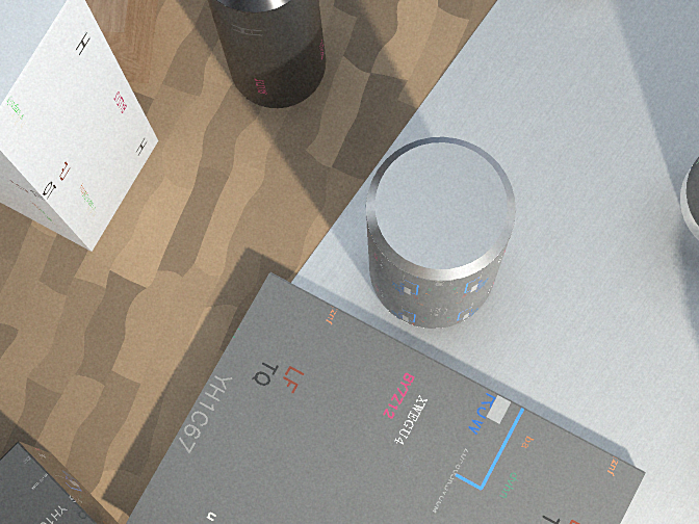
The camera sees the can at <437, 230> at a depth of 58.3 centimeters.
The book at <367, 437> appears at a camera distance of 66.7 centimeters.
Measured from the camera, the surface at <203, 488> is 66.3 centimeters away.
